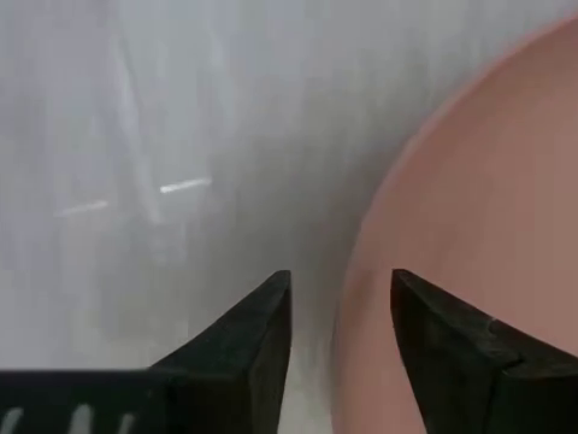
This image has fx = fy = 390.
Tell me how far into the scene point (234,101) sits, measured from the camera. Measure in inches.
4.6 in
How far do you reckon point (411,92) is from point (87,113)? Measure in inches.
3.8 in
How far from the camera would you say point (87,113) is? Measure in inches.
4.5 in
